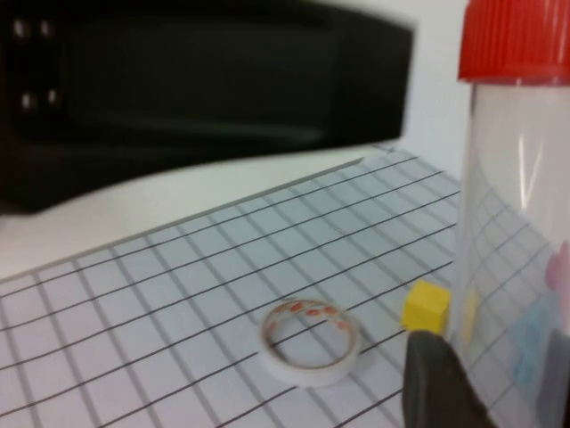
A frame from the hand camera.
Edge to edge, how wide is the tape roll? 8.7 centimeters
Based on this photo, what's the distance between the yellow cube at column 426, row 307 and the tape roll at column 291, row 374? 13.5 centimeters
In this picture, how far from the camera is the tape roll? 44.7 centimeters
